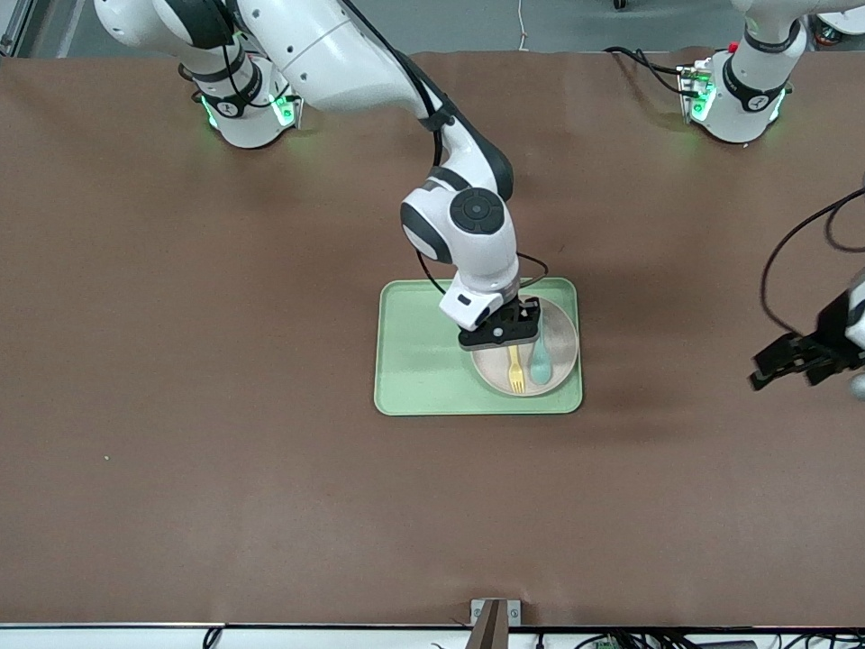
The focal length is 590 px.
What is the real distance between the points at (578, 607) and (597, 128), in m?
0.960
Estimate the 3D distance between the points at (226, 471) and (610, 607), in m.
0.701
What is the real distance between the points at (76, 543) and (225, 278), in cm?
52.9
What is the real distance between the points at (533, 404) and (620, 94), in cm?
74.4
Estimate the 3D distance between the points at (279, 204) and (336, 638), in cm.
84.3
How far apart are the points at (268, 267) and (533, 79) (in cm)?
71.5
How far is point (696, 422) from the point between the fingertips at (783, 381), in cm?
32.2
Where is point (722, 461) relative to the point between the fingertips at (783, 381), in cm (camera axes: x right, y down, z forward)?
3.0, 16.7, 27.9
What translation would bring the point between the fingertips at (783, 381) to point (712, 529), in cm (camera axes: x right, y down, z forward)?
-0.2, 27.4, 24.1
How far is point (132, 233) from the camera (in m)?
1.235
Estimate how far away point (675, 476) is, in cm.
103.8
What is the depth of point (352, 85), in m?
0.717
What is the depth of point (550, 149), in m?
1.285
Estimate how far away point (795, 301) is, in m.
1.149
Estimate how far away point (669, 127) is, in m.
1.310
